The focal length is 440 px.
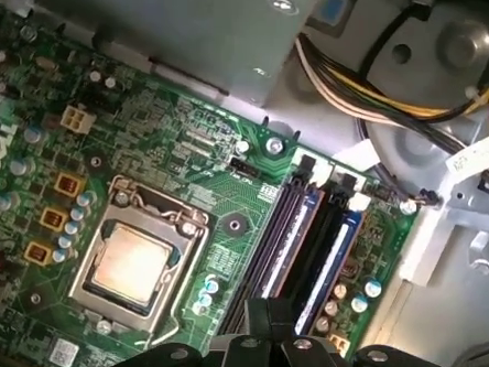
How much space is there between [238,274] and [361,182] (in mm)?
76

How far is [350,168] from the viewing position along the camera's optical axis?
218 millimetres

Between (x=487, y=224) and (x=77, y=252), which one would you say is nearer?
(x=487, y=224)

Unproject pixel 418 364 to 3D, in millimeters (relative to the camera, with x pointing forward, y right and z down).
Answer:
(105, 42, 43)

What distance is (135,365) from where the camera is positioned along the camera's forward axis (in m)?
0.097

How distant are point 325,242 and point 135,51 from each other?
13.2 centimetres

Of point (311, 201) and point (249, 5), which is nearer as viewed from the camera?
point (249, 5)

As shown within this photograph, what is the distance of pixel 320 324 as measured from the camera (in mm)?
205

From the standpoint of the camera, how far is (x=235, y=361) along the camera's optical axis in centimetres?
10.4

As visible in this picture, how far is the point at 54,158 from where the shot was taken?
0.211 metres

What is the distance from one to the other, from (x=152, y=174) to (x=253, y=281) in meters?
0.072

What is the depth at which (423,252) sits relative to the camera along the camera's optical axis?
22.4 centimetres

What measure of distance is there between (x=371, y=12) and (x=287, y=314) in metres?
0.161

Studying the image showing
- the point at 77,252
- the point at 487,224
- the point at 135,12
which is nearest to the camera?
the point at 135,12

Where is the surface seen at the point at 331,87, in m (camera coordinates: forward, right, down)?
(0.205, 0.041, -0.045)

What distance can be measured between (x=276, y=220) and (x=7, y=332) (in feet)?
0.479

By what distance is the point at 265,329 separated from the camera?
131 millimetres

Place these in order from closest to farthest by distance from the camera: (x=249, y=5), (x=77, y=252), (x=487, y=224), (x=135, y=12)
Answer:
(x=249, y=5) < (x=135, y=12) < (x=487, y=224) < (x=77, y=252)

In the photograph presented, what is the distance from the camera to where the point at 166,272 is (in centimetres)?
21.1

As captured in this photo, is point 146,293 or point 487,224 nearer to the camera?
point 487,224

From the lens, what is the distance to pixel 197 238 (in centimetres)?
21.1

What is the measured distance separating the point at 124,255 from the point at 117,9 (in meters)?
0.114

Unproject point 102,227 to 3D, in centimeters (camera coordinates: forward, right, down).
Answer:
(21.0, -6.9, 2.1)
